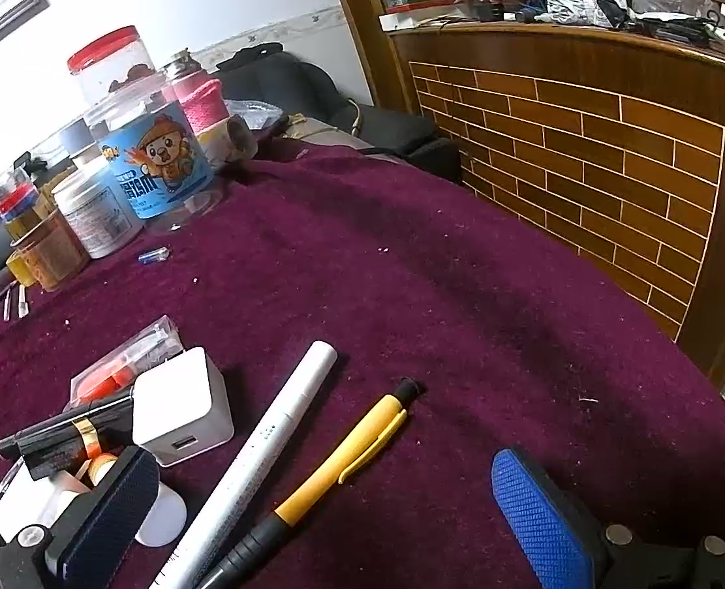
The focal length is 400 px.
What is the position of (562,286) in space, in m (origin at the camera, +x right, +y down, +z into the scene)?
(0.099, -0.006, 0.181)

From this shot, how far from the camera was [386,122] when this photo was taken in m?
1.17

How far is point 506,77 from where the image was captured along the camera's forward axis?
2.466 feet

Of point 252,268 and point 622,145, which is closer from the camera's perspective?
point 252,268

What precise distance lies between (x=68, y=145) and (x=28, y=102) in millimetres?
1286

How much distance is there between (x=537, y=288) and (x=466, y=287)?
0.123 ft

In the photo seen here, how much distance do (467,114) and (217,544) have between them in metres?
1.07

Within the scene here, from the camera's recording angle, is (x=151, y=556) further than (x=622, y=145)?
No

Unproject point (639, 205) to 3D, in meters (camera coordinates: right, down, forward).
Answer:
(0.525, -0.180, 0.614)

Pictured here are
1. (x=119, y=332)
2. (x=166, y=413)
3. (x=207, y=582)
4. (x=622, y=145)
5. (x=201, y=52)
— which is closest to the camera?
(x=207, y=582)

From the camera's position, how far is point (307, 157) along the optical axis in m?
0.38

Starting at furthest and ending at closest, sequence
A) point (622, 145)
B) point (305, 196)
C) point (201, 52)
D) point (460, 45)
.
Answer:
1. point (201, 52)
2. point (460, 45)
3. point (622, 145)
4. point (305, 196)

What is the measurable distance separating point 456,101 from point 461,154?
160 mm

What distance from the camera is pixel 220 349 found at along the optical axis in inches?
8.88

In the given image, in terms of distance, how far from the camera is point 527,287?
183mm

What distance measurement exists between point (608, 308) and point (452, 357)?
8.2cm

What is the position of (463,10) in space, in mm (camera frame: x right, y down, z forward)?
(313, -833, 935)

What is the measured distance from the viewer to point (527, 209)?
0.93m

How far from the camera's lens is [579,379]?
0.14 meters

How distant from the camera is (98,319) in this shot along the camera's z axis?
0.978 ft

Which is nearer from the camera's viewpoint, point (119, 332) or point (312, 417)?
point (312, 417)

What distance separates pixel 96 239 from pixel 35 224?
0.08 metres

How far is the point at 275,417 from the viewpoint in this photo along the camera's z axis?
0.16 meters
